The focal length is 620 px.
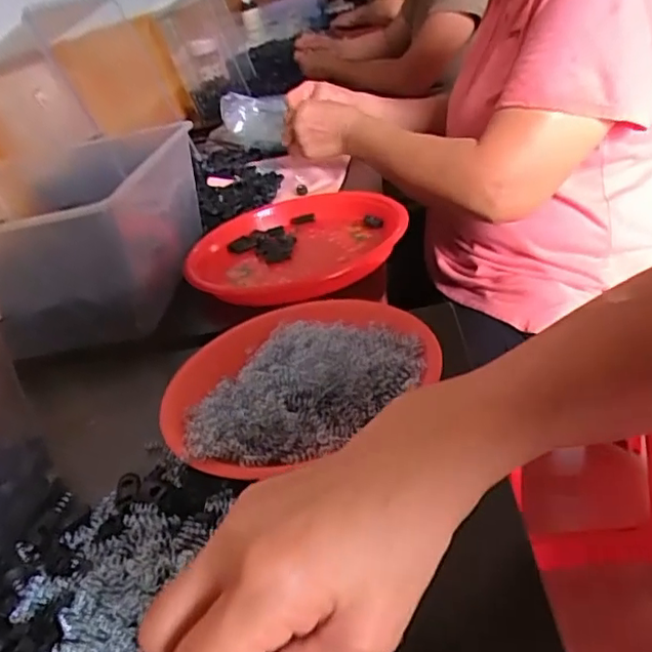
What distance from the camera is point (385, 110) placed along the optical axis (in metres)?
1.086

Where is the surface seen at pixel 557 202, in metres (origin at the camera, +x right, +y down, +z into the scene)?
(0.280, -0.150, 0.747)

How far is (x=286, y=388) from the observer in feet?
1.341

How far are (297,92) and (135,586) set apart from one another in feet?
2.880

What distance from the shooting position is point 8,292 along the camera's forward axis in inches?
22.85

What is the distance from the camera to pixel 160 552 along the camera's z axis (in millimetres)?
350

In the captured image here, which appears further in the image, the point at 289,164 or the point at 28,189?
the point at 289,164

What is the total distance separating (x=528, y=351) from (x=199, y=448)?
0.205 m

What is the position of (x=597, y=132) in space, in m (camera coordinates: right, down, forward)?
(0.301, -0.214, 0.683)

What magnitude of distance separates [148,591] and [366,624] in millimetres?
165

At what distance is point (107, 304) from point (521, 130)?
0.467m

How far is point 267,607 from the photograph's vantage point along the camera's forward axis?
0.637ft

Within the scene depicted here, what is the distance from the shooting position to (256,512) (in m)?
0.220

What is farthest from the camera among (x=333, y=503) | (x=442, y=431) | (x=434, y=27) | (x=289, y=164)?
(x=434, y=27)

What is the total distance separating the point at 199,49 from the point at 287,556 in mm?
2085

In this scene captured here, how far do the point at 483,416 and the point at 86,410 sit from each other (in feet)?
1.347

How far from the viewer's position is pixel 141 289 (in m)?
0.585

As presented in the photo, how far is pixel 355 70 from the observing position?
156.8 centimetres

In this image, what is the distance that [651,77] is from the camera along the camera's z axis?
67.2 centimetres

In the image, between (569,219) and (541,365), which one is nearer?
(541,365)

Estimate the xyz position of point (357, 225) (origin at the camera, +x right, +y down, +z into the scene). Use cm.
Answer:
(3.6, -11.7, 71.2)

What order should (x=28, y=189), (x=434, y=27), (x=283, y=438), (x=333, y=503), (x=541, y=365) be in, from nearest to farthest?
(x=333, y=503)
(x=541, y=365)
(x=283, y=438)
(x=28, y=189)
(x=434, y=27)

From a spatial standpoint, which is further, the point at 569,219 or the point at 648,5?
the point at 569,219
